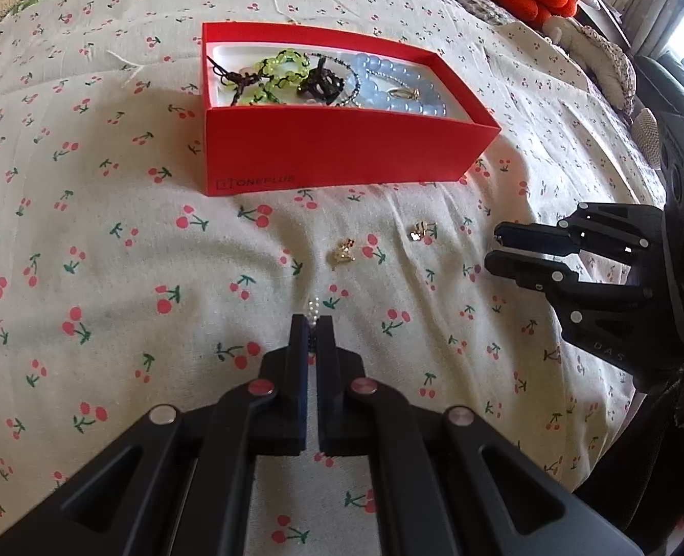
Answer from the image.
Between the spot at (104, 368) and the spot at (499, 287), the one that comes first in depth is the spot at (104, 368).
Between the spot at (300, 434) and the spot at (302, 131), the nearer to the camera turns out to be the spot at (300, 434).
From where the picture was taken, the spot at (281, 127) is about 120 mm away.
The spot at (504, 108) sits 303 mm from the camera.
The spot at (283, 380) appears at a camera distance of 85 mm.
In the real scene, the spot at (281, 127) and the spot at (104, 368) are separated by 128 mm, point to point.
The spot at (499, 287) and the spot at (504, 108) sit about 250 mm from each other.
